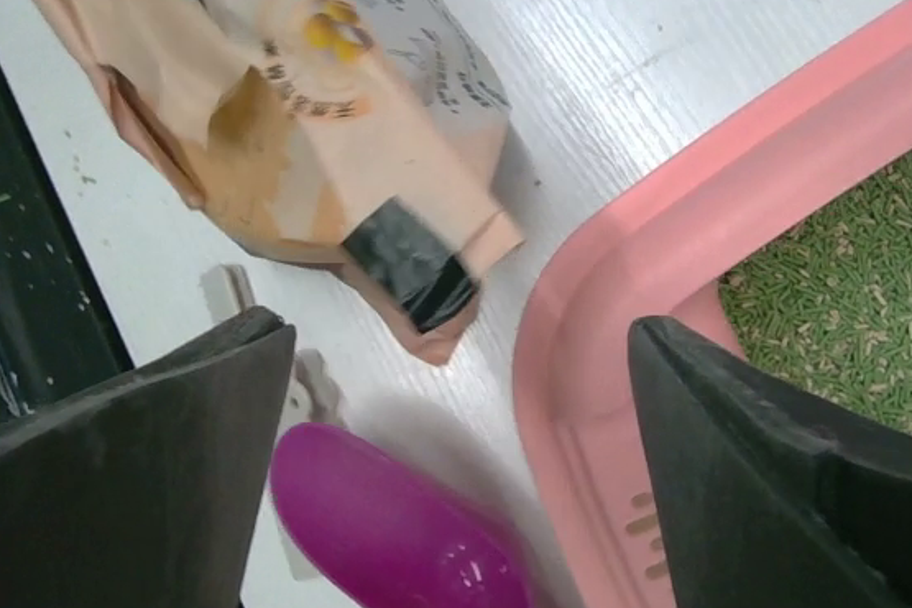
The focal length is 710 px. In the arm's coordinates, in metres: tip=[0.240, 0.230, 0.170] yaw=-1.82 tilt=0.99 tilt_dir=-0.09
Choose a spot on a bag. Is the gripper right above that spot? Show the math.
Bag: at (313, 107)
Where the gripper would land: (462, 321)
Offset right in the picture ≈ -0.035 m
Offset up in the picture ≈ 0.049 m
Picture right, in the arm's axes = (cos(yaw), sin(yaw)) = (cos(-1.82), sin(-1.82)) = (-0.247, -0.969)
Picture up, in the arm's axes = (-sin(yaw), cos(yaw)) = (0.969, -0.247)
Move = offset right × picture right + offset up × picture up = -0.035 × (-0.247, -0.969) + 0.049 × (0.969, -0.247) = (0.056, 0.022) m
New position = tip + move = (0.240, 0.230) + (0.056, 0.022) = (0.296, 0.252) m
Distance to move = √(0.056² + 0.022²) = 0.060 m
Lined up (within 0.02 m)? 0.060 ≥ 0.02, so no
